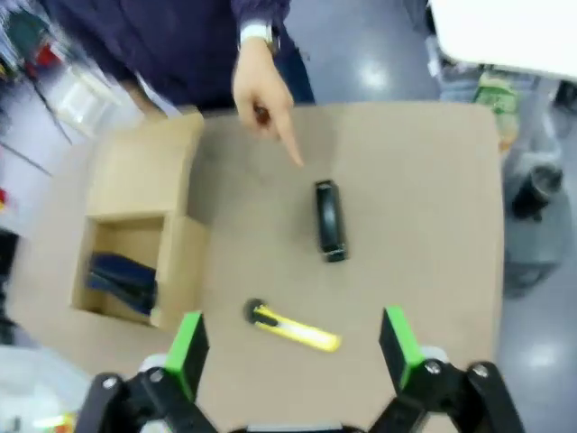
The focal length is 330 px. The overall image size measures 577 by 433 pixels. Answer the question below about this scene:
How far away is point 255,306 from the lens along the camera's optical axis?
47.3 cm

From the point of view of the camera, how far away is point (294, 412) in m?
0.409

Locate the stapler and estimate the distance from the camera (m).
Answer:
(329, 221), 0.434 m

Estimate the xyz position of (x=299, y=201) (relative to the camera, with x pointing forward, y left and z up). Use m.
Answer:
(0.516, -0.016, 0.032)

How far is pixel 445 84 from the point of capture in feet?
4.347

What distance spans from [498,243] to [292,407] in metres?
0.373

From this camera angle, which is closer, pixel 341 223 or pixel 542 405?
pixel 341 223

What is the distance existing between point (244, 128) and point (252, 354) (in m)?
0.406

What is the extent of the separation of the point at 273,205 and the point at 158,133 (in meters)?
0.258

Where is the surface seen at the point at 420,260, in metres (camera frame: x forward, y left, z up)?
(0.427, -0.182, -0.053)

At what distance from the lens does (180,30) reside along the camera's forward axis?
0.509 meters

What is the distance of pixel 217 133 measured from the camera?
626 millimetres

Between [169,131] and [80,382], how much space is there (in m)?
0.718

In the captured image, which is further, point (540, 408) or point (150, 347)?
point (540, 408)

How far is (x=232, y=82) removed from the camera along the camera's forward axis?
673mm

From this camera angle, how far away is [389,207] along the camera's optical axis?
1.528ft

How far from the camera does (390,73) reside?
151.9 centimetres

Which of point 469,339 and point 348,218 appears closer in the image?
point 469,339
